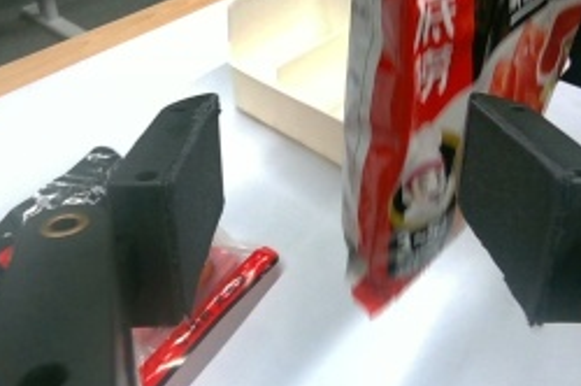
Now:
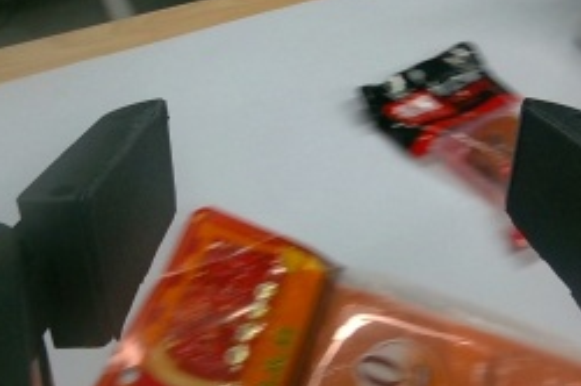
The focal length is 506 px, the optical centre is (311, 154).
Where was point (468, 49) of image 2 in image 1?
[108, 153]
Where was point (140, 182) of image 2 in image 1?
on the gripper
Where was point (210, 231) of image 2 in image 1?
out of view
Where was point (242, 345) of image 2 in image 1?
out of view
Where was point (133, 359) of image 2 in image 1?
out of view
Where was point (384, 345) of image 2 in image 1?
out of view
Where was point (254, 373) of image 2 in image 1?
out of view
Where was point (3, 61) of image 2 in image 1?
out of view
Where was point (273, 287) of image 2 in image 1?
out of view
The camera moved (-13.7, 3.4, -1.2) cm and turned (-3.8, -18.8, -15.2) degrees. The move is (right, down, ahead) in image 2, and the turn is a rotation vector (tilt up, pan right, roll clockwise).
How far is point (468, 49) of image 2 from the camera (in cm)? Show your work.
In image 1: (108, 153)
Lens distortion: small
Without the rotation = (108, 153) rotated by (3.8, 18.8, 15.2) degrees = (293, 92)
Shift in x = 293 − 468 = -175 px
Pixels from centre = 293 − 311 = -18 px
Depth = (focal length × move right − pixels from centre × move ahead) / shift = (506 × (-13.7) − (-18) × (-1.2)) / (-175) = (-6932.2 − 21.6) / (-175) = -6953.8 / (-175) = 39.7 cm
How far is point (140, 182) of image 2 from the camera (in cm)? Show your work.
In image 1: it moves with the camera, so can't triangulate
Depth ≈ 8.7 cm
